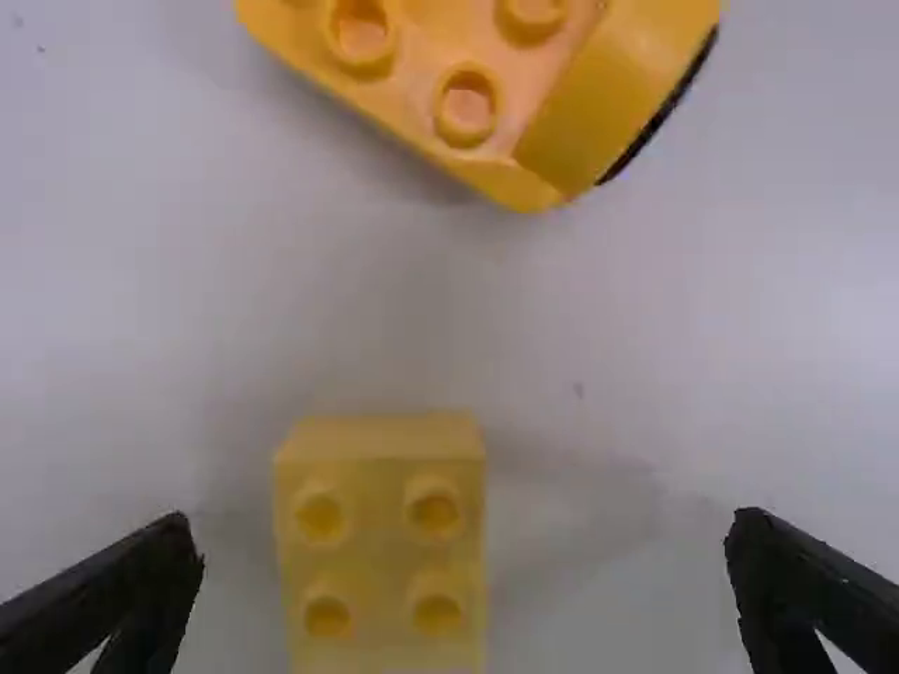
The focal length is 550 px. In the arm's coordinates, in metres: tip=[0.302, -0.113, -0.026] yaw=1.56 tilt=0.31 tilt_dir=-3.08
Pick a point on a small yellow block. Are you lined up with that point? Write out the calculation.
Small yellow block: at (379, 494)
Going straight down, the gripper lands at: (464, 541)
Offset right in the image: about -0.012 m
Offset up in the image: about 0.014 m
Image right, in the arm's axes = (cos(yaw), sin(yaw)) = (cos(1.56), sin(1.56)) = (0.011, 1.000)
Image up, in the arm's axes = (-sin(yaw), cos(yaw)) = (-1.000, 0.011)
Move = offset right * image right + offset up * image up = -0.012 * (0.011, 1.000) + 0.014 * (-1.000, 0.011) = (-0.014, -0.012) m
New position = tip + move = (0.302, -0.113) + (-0.014, -0.012) = (0.288, -0.125) m
Length of the move = sqrt((-0.014)^2 + (-0.012)^2) = 0.018 m
Lined up (within 0.02 m)? 0.018 < 0.02, so yes
